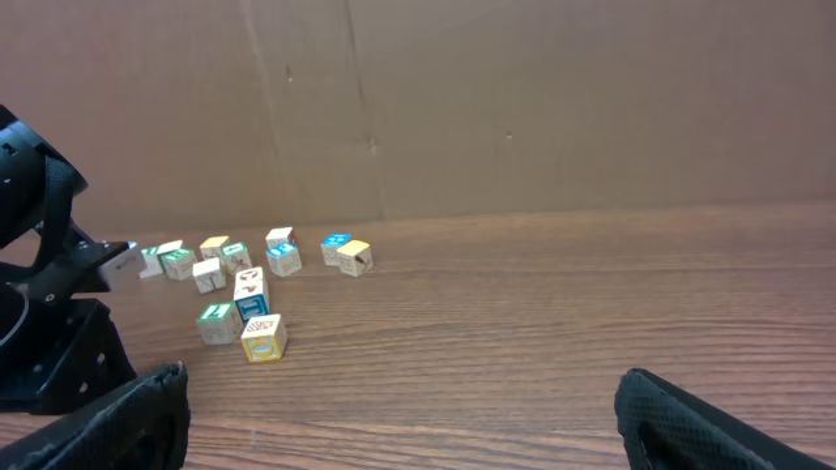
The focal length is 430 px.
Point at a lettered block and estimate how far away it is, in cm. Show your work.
Pixel: (282, 255)
Opposite edges: (279, 244), (289, 274)
Size in pixels = sqrt((289 - 279)^2 + (274 - 244)^2) = 32 px
Actual size: about 3.9 cm
Depth = focal length * actual size / size in pixels = 430 * 3.9 / 32 = 52.4 cm
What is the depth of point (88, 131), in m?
0.689
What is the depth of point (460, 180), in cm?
61.0
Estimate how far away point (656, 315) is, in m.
0.379
